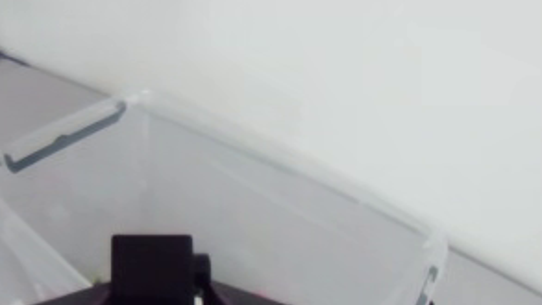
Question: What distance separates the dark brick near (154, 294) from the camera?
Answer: ~9.2 cm

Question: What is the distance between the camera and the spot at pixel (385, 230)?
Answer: ~28.4 cm

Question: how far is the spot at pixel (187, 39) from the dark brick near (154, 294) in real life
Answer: ~53.5 cm

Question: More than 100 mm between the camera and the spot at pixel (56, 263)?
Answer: Yes

